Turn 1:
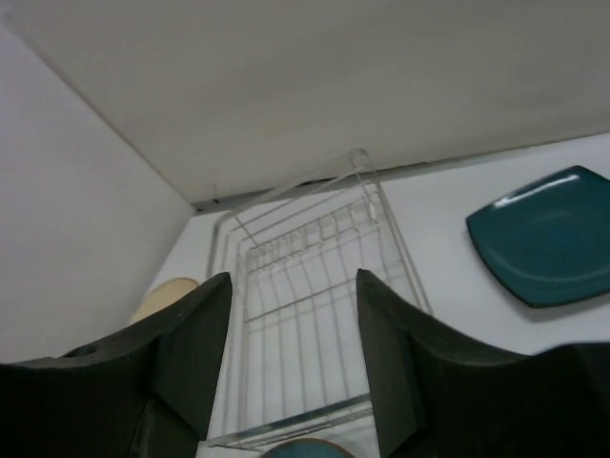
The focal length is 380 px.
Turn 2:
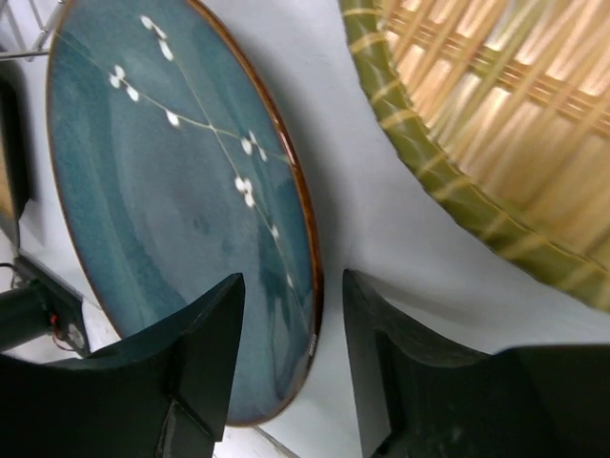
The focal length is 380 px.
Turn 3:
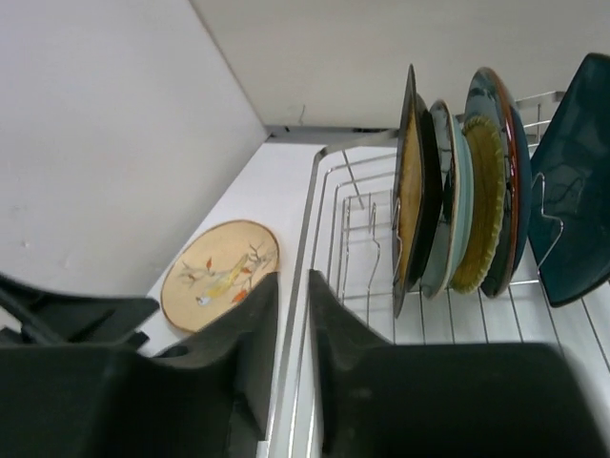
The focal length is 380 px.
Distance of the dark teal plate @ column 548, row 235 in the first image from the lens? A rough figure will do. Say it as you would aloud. Four hundred eighty-three millimetres.
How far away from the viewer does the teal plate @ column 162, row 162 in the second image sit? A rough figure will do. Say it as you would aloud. One hundred ninety millimetres.
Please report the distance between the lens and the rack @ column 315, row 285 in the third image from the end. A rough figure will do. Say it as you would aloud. Six hundred thirty millimetres.
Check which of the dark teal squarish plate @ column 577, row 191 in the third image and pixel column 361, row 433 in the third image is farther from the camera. The dark teal squarish plate @ column 577, row 191 in the third image.
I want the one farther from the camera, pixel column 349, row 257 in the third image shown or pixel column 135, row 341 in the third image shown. Pixel column 349, row 257 in the third image shown.
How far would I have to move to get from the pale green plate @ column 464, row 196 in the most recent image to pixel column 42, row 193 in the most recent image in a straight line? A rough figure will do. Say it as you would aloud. Five hundred forty-five millimetres.
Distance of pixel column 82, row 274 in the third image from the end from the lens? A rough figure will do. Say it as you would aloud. Seven hundred eighty-four millimetres.
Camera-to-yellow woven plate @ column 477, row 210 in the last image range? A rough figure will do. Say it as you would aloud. Three hundred thirty millimetres.
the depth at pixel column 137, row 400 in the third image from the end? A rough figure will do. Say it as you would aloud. Sixty-eight millimetres.
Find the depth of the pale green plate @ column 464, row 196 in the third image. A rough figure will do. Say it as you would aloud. Two hundred ninety-seven millimetres.
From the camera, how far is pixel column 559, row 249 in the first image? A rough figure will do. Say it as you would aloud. Four hundred sixty-four millimetres.
